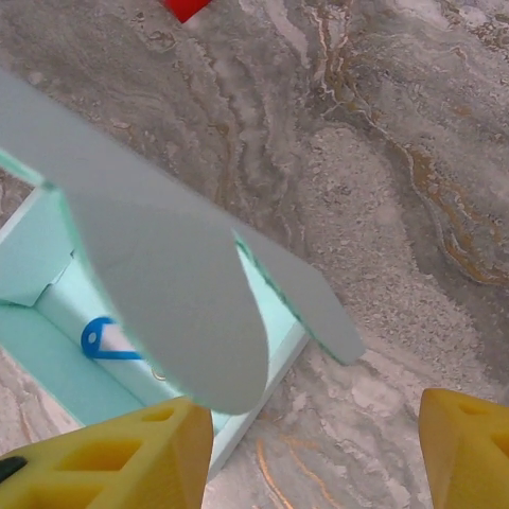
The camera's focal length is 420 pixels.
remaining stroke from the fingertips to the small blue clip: 5 in
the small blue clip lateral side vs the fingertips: left
